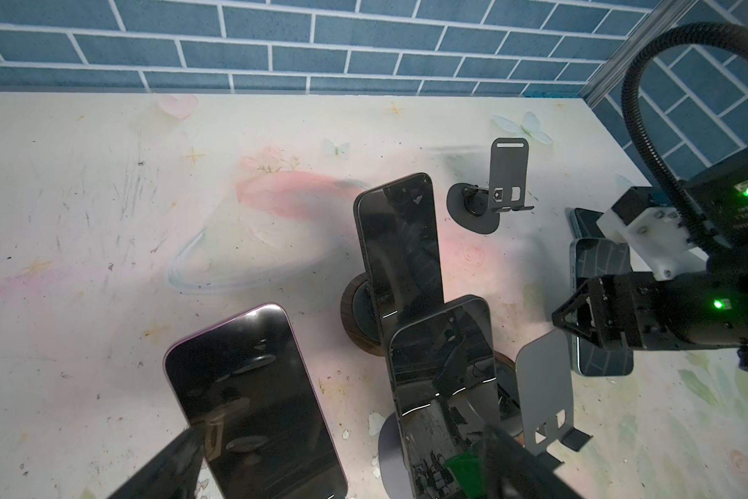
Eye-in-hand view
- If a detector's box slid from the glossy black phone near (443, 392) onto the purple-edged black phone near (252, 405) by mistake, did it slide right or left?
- left
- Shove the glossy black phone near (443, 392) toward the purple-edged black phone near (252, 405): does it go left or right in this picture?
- left
